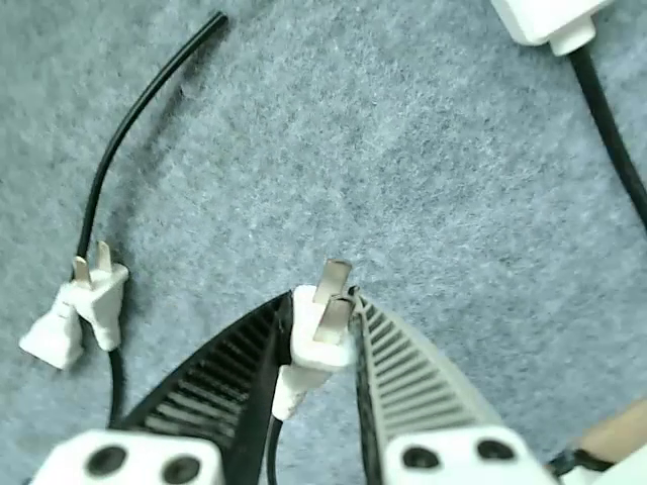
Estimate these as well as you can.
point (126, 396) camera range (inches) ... 8.6
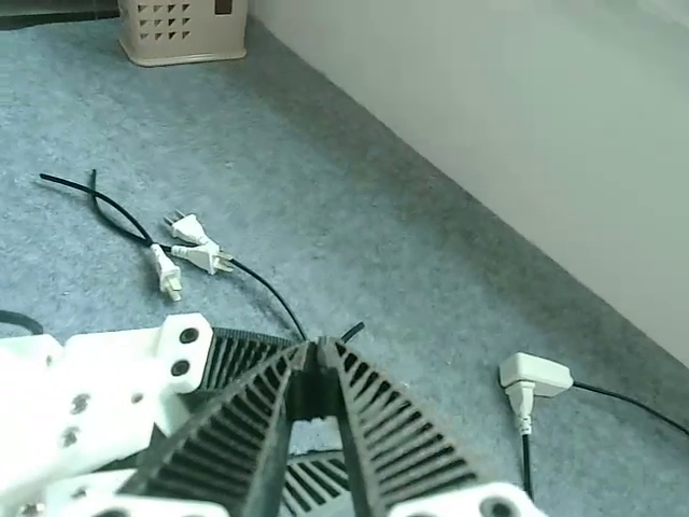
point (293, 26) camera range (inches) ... 23.3
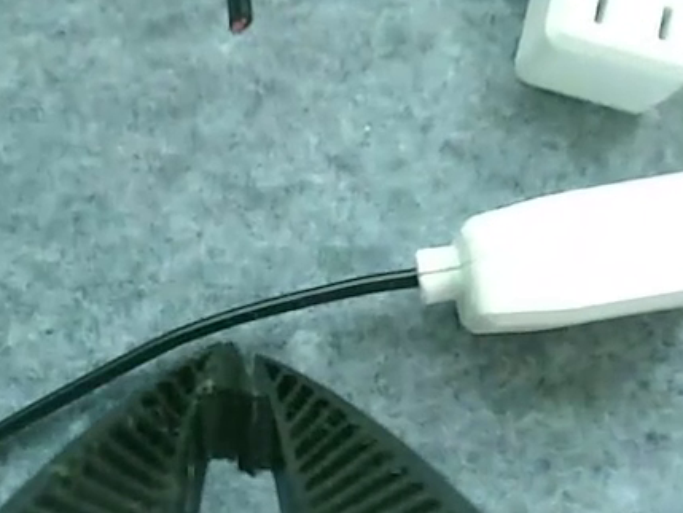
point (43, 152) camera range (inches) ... 5.7
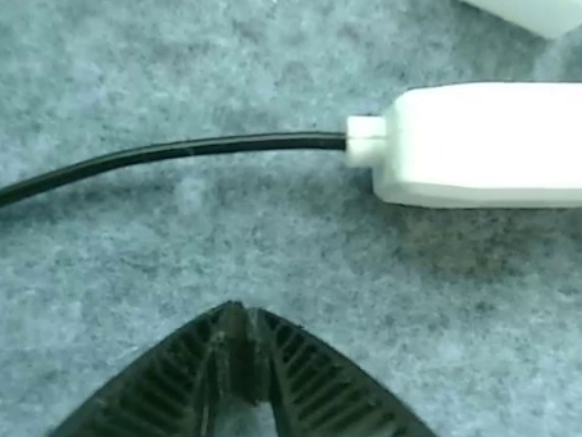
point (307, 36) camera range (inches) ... 4.9
